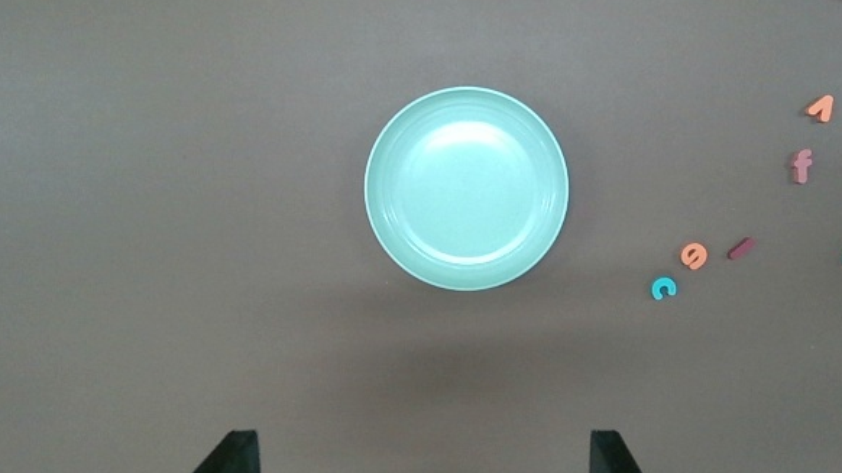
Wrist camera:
**Question:** Find the left/right offset of the plate at x=465, y=180 relative to the tips of the gripper.
**Answer:** 0.5 in to the right

**Question:** In the hand cam, gripper up or down to aim squarely at the plate at x=465, y=180?
**Answer:** up

**Question:** What distance along the pointing axis separates the jaws from the plate at x=465, y=180?
**Answer:** approximately 15.8 in

